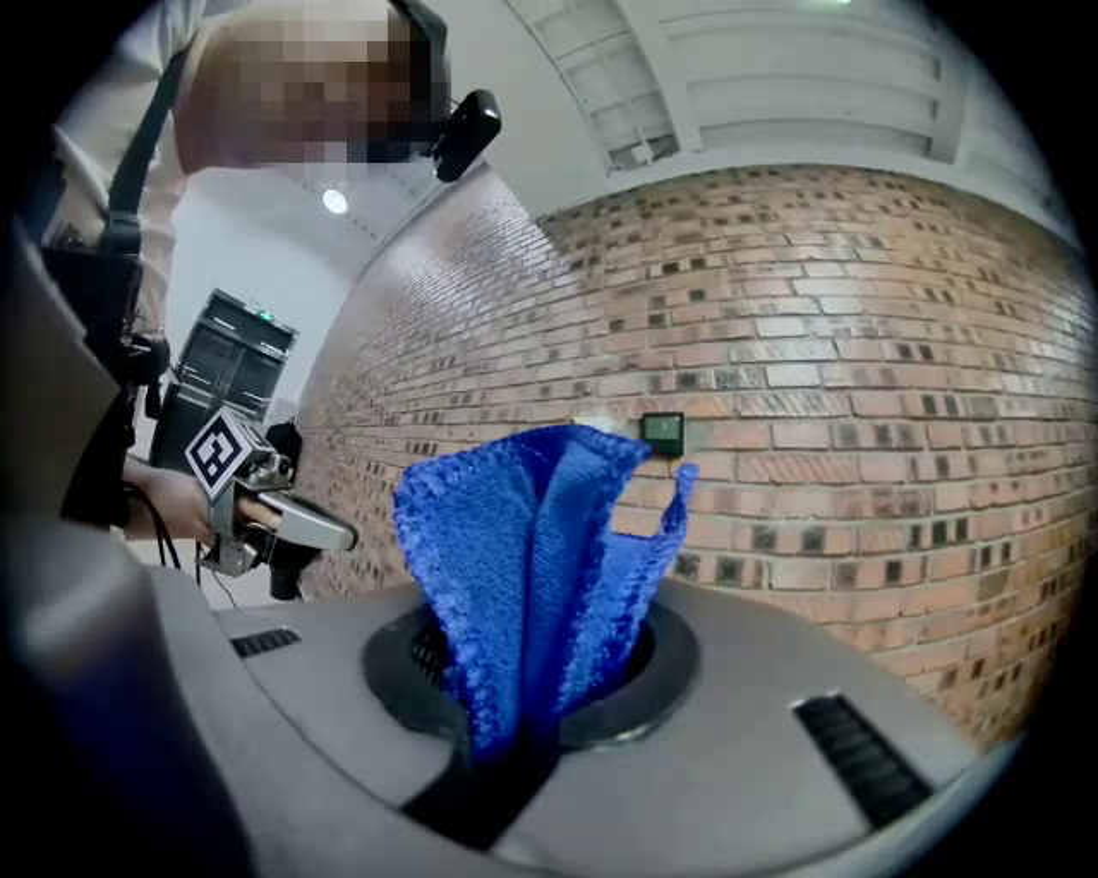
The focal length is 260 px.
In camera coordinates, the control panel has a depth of 532 mm.
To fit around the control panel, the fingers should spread 95 mm.
